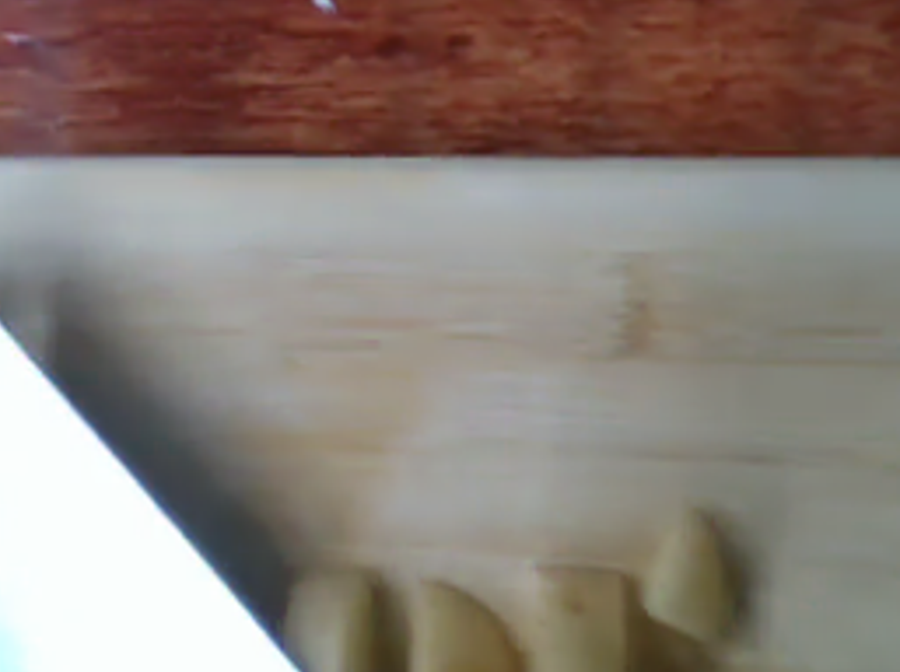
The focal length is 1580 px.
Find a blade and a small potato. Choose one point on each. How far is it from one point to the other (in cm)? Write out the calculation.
Blade: pixel (50, 638), depth ≈ 29.4 cm
Small potato: pixel (464, 649), depth ≈ 31.1 cm
Gap across the image ≈ 7.8 cm
Depth gap = 31.1 - 29.4 = 1.7 cm
Distance = √(gap across the image² + depth gap²) = √(7.8² + 1.7²) = 8.0 cm
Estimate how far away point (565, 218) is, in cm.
30.9
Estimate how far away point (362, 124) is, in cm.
33.2
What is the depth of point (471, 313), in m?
0.31
